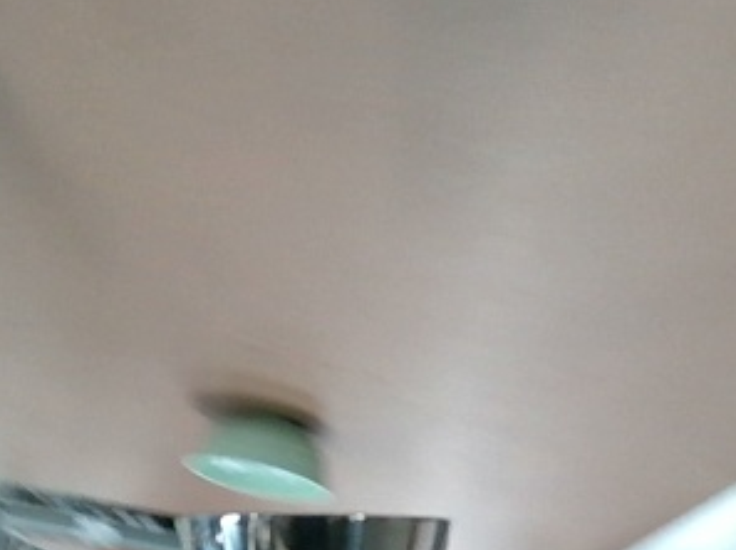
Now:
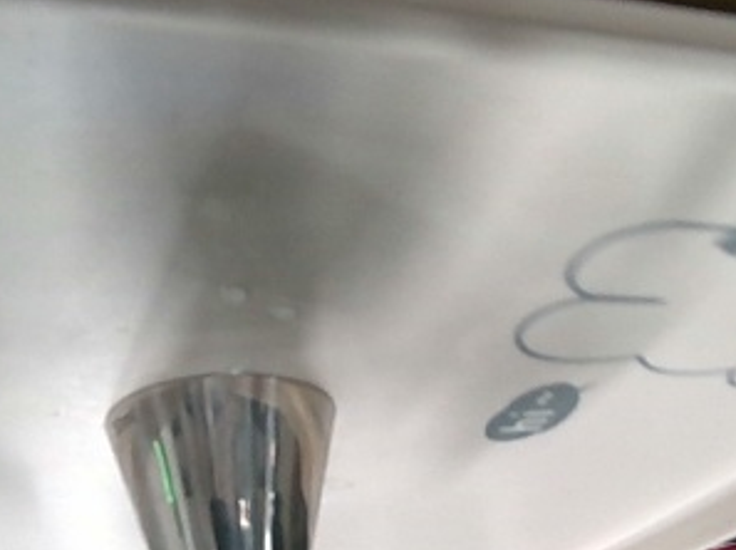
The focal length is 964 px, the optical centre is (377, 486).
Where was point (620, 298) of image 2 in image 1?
out of view
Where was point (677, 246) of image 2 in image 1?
out of view
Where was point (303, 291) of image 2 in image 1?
out of view
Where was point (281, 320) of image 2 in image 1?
out of view
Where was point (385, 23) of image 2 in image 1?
out of view
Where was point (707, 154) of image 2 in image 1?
out of view
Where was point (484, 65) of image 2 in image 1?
out of view
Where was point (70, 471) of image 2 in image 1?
out of view
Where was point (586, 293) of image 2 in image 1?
out of view
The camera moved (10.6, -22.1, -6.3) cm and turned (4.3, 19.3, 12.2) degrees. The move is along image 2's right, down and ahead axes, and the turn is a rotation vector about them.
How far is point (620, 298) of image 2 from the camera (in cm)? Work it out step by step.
Same point in image 1: out of view, so can't triangulate
Depth by eye ≈ 14.8 cm
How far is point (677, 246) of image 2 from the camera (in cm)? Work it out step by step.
Same point in image 1: out of view, so can't triangulate
Depth by eye ≈ 13.5 cm
